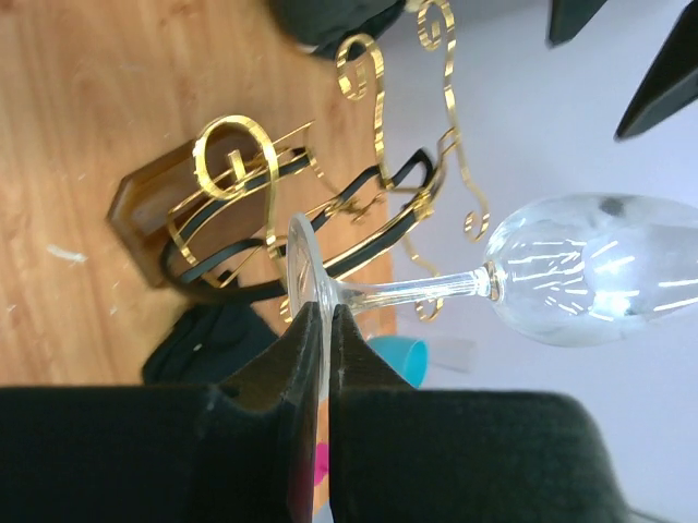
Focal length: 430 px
From where this photo was taken, how far away is point column 623, row 192? Round it. Don't use digits.

twenty-five inches

How do point column 534, row 406 and point column 353, row 101 compare, which is closer to the camera?

point column 534, row 406

From where this photo was taken, how far away is point column 421, row 333? Round it. Don't use digits.

thirty-five inches

What is the distance between the camera and point column 289, row 72? Round it. Don't use digits.

twenty-four inches

